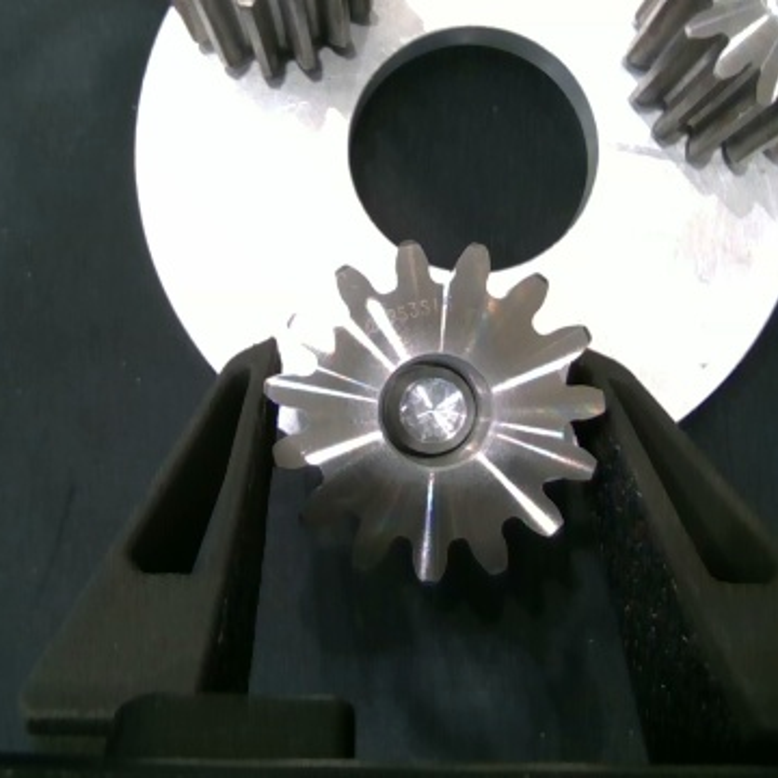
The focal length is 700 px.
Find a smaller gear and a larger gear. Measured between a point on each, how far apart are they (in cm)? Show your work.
Smaller gear: at (266, 31), depth ≈ 13.3 cm
Larger gear: at (435, 409), depth ≈ 10.0 cm
Gap across the image ≈ 7.7 cm
Depth gap = 13.3 - 10.0 = 3.3 cm
Straight-line distance = √(gap across the image² + depth gap²) = √(7.7² + 3.3²) = 8.4 cm
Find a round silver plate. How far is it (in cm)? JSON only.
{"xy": [664, 269], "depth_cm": 14.4}
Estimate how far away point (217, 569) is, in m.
0.08
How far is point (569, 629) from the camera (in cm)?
15.1
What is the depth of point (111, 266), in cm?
15.2
